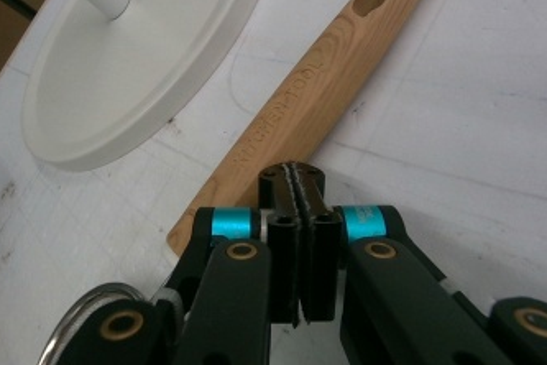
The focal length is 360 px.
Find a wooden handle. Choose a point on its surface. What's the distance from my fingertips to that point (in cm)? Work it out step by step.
Where the fingertips would meet: pixel (279, 201), depth: about 11.2 cm
Wooden handle: pixel (293, 122), depth: about 9.4 cm
Forward = object depth - fingertip depth = 9.4 - 11.2 = -1.8 cm
Right of the fingertips: about 0.2 cm
Down from the fingertips: about -2.2 cm
Straight-line distance = sqrt(forward^2 + right^2 + down^2) = sqrt((-1.8)^2 + 0.2^2 + (-2.2)^2) = 2.8 cm
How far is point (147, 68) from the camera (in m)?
0.174
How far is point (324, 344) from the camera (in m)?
0.091
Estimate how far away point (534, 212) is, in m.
0.076
